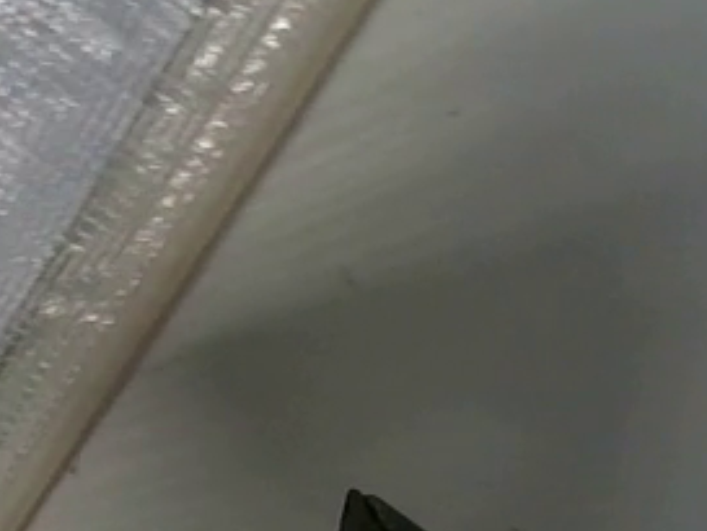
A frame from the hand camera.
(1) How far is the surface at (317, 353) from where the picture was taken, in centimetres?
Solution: 20.8 cm.
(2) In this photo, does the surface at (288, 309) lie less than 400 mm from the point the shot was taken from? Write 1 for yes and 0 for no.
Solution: 1
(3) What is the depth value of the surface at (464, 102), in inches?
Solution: 7.6 in.
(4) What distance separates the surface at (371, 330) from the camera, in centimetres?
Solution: 20.6 cm.
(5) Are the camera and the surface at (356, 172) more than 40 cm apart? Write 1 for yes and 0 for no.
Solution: 0
